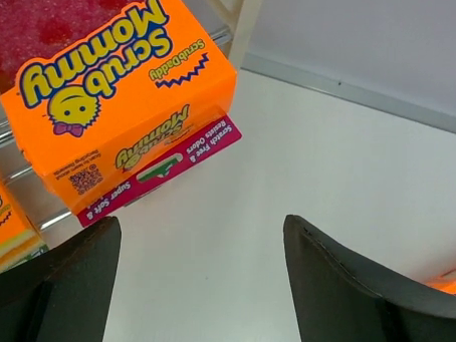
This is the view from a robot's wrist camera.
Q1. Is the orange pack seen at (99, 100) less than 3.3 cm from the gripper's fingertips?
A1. no

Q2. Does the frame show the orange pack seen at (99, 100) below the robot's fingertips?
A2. no

